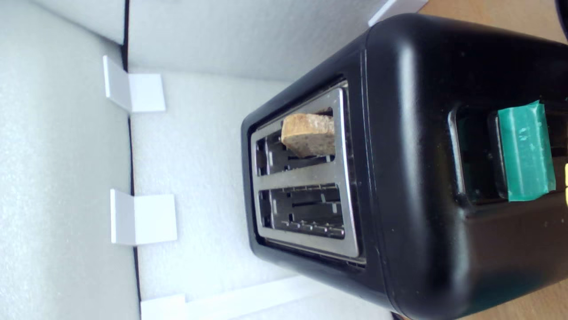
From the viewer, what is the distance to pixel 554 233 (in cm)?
29.3

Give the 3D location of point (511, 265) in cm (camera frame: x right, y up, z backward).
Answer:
(19.6, -8.0, -27.2)

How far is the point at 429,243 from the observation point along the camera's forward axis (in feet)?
0.87

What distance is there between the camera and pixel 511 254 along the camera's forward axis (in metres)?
0.27

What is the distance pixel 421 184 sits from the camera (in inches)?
10.60

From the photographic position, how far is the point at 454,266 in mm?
259

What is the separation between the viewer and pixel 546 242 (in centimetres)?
28.9

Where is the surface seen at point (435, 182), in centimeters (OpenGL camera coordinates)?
(12.8, -1.1, -26.6)

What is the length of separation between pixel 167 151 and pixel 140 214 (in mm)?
127

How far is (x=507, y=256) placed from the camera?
0.27 m

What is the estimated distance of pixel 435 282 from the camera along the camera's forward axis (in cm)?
26.2

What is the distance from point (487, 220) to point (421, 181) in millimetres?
61

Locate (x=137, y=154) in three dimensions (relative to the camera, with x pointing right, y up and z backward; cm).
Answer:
(-25.7, 2.6, -62.1)

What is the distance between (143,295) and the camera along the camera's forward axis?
0.57 metres
